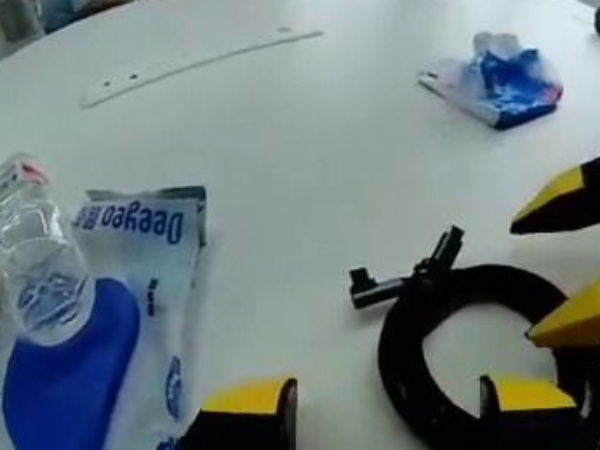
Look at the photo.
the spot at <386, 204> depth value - 210 mm.
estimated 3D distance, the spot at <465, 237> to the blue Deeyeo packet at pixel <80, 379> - 209 mm.
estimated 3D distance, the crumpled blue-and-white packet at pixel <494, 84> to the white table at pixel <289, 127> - 190 mm.
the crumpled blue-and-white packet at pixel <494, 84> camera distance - 282 mm.
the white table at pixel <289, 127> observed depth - 268 mm.
